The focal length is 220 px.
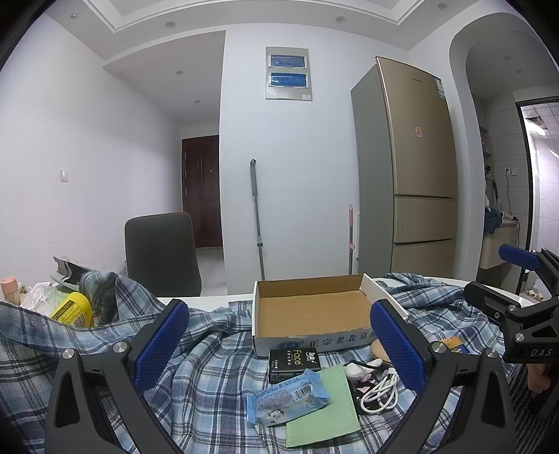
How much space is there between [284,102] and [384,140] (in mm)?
744

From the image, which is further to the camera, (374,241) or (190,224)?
(374,241)

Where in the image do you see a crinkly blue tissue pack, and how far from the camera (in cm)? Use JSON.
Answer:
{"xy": [286, 400], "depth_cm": 15.7}

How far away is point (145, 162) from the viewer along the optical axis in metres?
2.461

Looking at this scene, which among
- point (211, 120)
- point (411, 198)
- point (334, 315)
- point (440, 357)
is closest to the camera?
point (440, 357)

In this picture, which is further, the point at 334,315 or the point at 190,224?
the point at 190,224

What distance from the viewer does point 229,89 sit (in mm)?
1313

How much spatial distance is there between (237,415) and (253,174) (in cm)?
135.1

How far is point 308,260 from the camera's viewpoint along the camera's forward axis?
1511 mm

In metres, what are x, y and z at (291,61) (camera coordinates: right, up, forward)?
(0.092, 1.255, 1.302)

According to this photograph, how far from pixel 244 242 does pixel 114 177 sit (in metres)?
1.667

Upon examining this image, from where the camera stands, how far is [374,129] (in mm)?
1119

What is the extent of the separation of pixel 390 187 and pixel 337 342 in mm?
991

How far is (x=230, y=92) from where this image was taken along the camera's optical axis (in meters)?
1.316

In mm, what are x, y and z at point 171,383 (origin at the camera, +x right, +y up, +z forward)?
(-127, -180, 182)

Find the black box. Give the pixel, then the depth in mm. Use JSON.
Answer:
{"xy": [294, 360], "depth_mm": 239}

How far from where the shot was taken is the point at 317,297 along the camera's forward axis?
1.451ft

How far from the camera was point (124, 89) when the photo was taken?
163.4 centimetres

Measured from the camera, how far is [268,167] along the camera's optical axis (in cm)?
141.5
